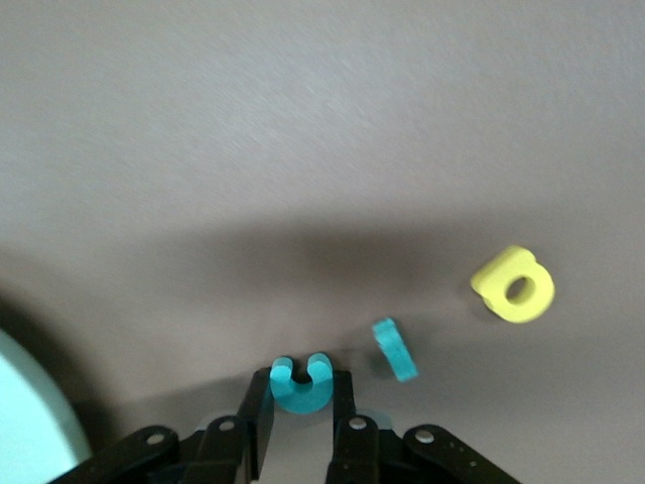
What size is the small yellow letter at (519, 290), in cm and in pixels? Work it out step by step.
Actual size ≈ 2.7 cm
Opposite edges: (493, 259), (539, 315)
Apparent size = √((539 − 493)² + (315 − 259)²) = 72 px
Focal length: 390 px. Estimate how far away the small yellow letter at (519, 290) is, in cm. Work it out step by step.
Depth = focal length × actual size / apparent size = 390 × 2.7 / 72 = 14.6 cm
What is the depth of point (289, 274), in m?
0.152
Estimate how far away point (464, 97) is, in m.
0.141
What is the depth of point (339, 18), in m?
0.136
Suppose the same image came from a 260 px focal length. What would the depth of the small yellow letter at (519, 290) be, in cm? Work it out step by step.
Depth = focal length × actual size / apparent size = 260 × 2.7 / 72 = 9.8 cm
